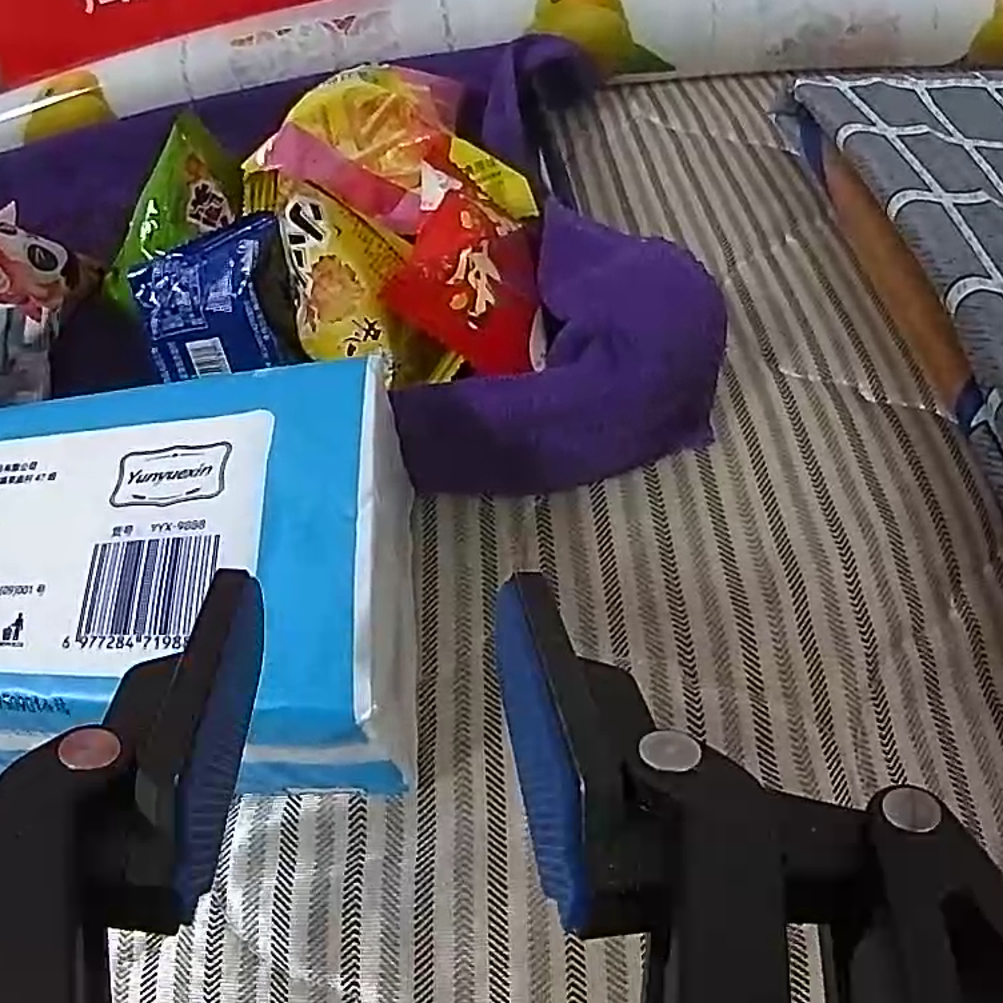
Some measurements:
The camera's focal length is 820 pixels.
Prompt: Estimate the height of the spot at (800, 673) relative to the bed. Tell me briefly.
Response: Measured up from the bed, the spot at (800, 673) is at 0.0 cm.

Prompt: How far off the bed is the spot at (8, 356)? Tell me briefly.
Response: Measured up from the bed, the spot at (8, 356) is at 4.8 cm.

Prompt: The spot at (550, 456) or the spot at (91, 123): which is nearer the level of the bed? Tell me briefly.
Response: The one that's lower is the spot at (550, 456).

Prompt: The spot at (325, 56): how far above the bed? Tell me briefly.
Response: The spot at (325, 56) is 4.6 cm above the bed.

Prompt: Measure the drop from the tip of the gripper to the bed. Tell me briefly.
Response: The tool tip's height over the bed is 7.1 cm.

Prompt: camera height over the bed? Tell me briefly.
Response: The lens's height over the bed is 18.8 cm.

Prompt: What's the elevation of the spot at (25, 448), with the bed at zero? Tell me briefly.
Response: Measured up from the bed, the spot at (25, 448) is at 6.0 cm.

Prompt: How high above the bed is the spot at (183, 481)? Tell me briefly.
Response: The spot at (183, 481) is 6.0 cm above the bed.

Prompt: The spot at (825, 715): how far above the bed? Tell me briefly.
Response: Measured up from the bed, the spot at (825, 715) is at 0.0 cm.

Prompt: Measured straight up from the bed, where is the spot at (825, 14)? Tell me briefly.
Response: The spot at (825, 14) is 3.9 cm above the bed.

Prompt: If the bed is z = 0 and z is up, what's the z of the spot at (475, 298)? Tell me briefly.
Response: The spot at (475, 298) is 3.8 cm above the bed.

